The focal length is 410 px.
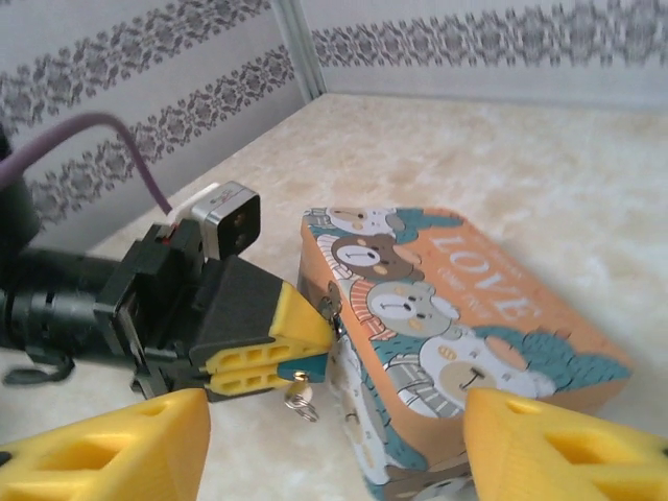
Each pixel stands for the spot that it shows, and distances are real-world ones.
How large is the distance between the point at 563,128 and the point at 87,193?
0.690m

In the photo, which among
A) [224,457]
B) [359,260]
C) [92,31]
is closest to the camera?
[359,260]

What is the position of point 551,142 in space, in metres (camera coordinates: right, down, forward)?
(0.251, -0.130, 0.469)

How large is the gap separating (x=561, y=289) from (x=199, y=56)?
0.679 meters

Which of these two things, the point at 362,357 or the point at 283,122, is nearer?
the point at 362,357

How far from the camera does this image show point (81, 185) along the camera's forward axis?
643 millimetres

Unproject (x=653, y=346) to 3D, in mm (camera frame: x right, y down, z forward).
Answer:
(209, 60, 266)

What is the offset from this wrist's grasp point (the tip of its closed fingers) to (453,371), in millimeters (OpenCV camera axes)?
(51, 15, 83)

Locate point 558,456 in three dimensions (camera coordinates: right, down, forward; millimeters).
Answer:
(34, 31, 62)

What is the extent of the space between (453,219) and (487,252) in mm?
46

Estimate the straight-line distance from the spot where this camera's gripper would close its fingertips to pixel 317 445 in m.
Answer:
0.213

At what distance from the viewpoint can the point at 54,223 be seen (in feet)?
2.072

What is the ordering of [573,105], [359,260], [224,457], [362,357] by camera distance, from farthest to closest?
[573,105] > [224,457] > [359,260] > [362,357]

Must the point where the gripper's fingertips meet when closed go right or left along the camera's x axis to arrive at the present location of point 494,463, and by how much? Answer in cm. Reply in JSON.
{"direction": "right", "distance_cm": 3.0}

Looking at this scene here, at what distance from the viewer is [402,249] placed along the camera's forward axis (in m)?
0.261

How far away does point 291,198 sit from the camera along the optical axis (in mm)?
547

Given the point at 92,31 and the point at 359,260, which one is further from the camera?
the point at 92,31

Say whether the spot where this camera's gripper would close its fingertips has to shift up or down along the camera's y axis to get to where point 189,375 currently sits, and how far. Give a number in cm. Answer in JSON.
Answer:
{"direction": "down", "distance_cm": 2.3}

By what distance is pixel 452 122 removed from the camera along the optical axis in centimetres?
57.5

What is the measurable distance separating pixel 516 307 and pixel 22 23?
69.3 cm

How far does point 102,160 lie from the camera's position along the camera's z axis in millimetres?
654

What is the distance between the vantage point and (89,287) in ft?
0.646

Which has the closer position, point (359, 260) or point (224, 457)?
point (359, 260)

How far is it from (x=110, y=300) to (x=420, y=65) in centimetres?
65.3

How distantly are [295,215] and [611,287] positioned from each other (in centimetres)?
33.7

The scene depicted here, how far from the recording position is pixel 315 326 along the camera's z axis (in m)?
0.212

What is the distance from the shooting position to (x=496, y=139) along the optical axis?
508mm
